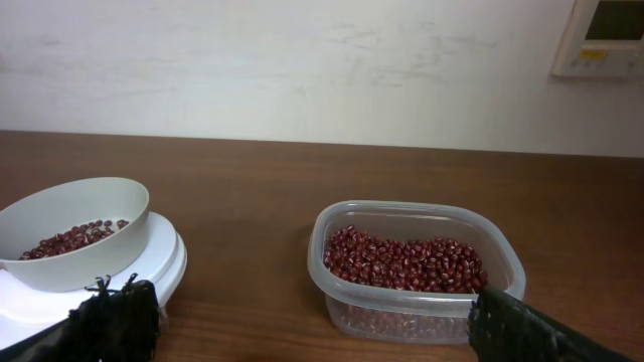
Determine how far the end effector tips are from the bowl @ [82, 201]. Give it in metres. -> 0.330
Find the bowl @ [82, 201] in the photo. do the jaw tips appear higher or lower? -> lower
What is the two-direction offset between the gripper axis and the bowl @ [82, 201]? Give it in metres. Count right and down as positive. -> [-0.239, 0.083]
